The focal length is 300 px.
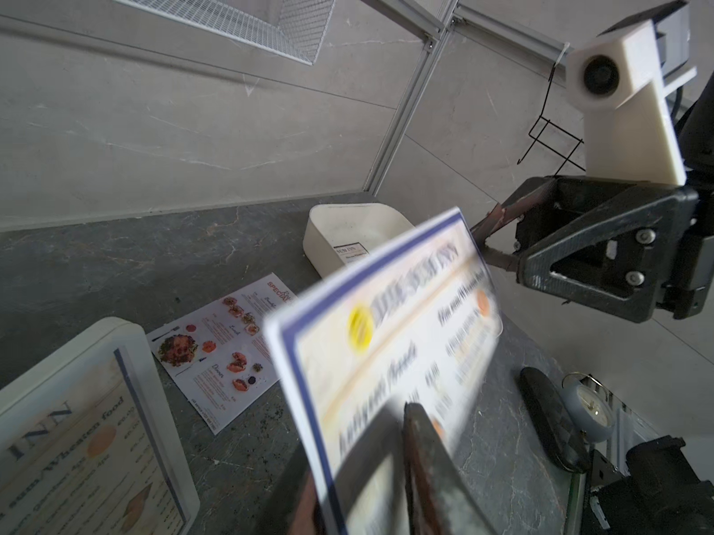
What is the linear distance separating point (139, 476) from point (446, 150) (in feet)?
2.66

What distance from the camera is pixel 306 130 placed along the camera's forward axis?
64.0 centimetres

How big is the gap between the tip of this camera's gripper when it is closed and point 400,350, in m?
0.02

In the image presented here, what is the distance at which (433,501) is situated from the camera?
67 mm

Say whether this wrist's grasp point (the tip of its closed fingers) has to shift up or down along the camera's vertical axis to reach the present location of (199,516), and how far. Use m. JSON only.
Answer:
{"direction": "down", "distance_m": 0.158}

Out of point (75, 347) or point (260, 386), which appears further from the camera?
point (260, 386)

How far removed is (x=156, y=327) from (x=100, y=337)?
10.40 inches

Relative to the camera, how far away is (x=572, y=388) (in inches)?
21.20

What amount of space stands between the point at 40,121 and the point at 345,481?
51.5 cm

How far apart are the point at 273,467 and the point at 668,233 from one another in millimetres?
367

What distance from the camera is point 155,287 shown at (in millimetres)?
411

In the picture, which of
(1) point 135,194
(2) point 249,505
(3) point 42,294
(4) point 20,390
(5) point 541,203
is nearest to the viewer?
(4) point 20,390

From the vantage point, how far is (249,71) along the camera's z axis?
0.48m

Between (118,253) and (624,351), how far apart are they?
3.112ft

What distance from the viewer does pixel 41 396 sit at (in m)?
0.12

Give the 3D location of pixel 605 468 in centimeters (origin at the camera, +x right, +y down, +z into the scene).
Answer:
(40.6, 30.7, 48.4)

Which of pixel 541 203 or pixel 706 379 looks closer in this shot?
pixel 541 203

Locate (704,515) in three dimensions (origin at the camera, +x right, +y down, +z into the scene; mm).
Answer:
(388, 259, 328)

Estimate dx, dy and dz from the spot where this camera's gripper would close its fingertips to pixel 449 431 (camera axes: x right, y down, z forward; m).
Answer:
(0.031, 0.011, 0.018)

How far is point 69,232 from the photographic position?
416 mm

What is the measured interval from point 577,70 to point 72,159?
0.56 metres

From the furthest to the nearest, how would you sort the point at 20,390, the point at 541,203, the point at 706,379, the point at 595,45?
the point at 706,379 → the point at 541,203 → the point at 595,45 → the point at 20,390

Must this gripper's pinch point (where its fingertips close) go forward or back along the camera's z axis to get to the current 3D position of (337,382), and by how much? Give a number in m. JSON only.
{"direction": "back", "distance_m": 0.018}

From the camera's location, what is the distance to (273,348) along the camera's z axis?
67mm

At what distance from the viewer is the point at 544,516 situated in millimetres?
400

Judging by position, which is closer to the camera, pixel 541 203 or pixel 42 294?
pixel 541 203

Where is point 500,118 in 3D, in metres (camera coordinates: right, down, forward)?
(0.339, -0.329, 0.681)
